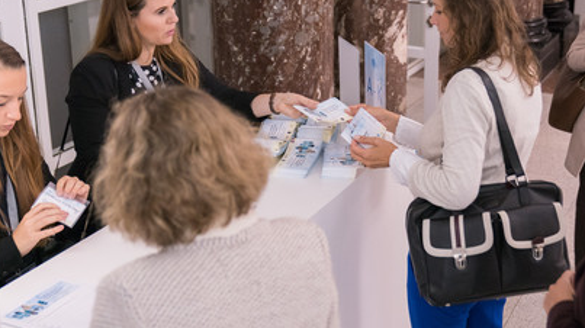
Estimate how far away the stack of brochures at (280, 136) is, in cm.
312.3
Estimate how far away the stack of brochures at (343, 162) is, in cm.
290.0
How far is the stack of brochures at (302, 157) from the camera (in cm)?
295.7
